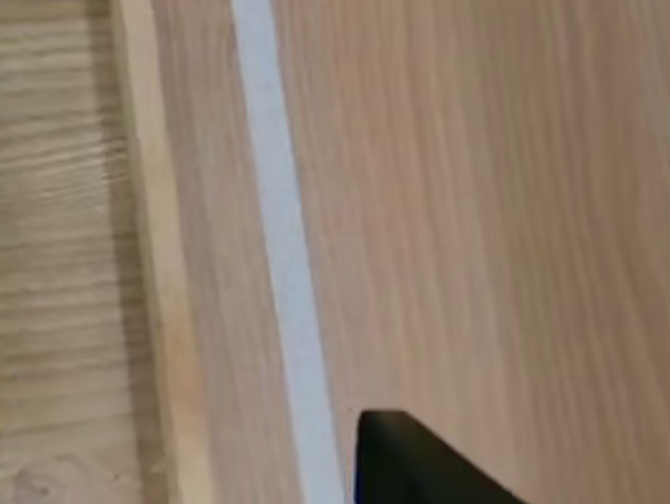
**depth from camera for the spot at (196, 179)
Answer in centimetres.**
About 26.3cm

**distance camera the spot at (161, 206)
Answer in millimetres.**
About 234mm

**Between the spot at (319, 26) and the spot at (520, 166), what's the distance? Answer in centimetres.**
About 7.5cm

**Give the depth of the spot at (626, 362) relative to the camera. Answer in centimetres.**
About 31.4cm

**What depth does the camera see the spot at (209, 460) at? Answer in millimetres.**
About 260mm

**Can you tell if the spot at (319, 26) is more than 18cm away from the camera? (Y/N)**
Y

